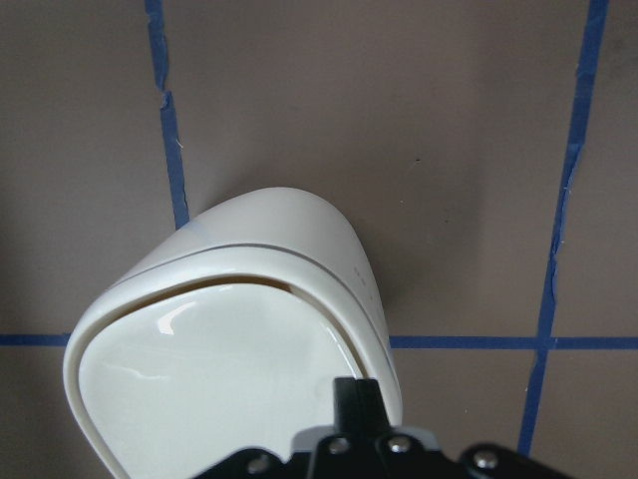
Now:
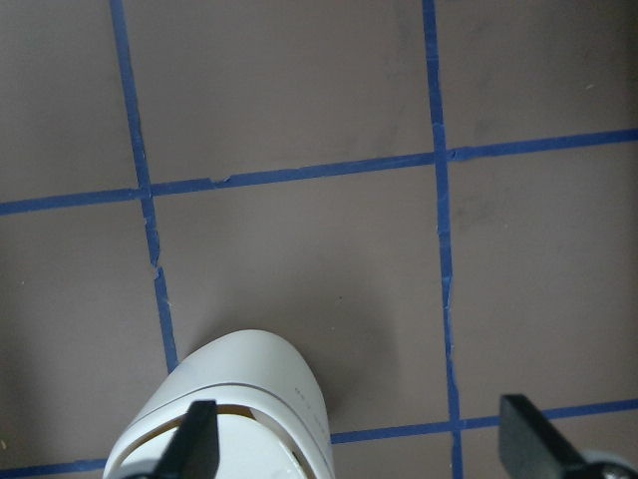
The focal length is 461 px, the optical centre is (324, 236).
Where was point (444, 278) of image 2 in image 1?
[571, 145]
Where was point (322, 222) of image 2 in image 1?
[405, 40]
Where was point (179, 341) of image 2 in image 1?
[193, 198]
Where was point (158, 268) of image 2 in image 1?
[165, 93]
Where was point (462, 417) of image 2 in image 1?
[553, 334]
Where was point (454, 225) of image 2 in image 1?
[603, 62]
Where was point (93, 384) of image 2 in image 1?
[83, 243]
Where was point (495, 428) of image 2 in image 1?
[594, 352]
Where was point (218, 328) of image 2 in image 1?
[245, 186]
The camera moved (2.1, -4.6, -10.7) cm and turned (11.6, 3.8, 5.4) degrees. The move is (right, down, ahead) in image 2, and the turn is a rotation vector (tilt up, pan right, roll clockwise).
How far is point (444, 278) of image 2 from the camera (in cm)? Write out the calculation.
Match in image 1: (571, 145)
Lens distortion: small
With the camera's turn undone = (571, 145) rotated by (-11.6, -3.8, -5.4) degrees = (523, 221)
Shift in x = 523 - 444 = 79 px
Pixels from centre = 523 - 324 = 199 px
Depth = (focal length × move right - pixels from centre × move ahead) / shift = (461 × 2.1 - 199 × (-10.7)) / 79 = (968.1 - (-2129.3)) / 79 = 3097.4 / 79 = 39.2 cm
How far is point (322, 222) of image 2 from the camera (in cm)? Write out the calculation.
Match in image 1: (405, 40)
Lens distortion: small
With the camera's turn undone = (405, 40) rotated by (-11.6, -3.8, -5.4) degrees = (357, 139)
Shift in y = 139 - 222 = -83 px
Pixels from centre = 139 - 236 = -97 px
Depth = (focal length × move down - pixels from centre × move ahead) / shift = (461 × (-4.6) - (-97) × (-10.7)) / (-83) = (-2120.6 - 1037.9) / (-83) = -3158.5 / (-83) = 38.1 cm
